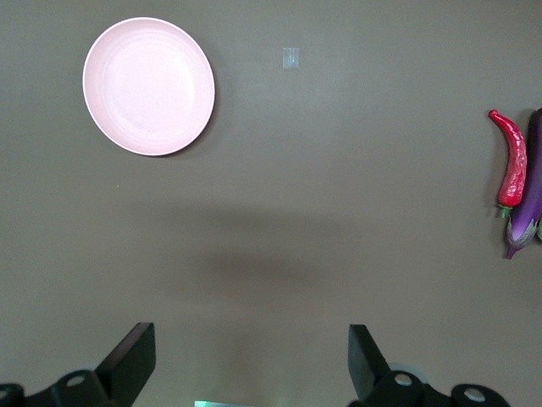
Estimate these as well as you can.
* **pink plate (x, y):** <148, 85>
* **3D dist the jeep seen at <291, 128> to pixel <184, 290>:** no jeep in this image
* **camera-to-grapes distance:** grapes not visible
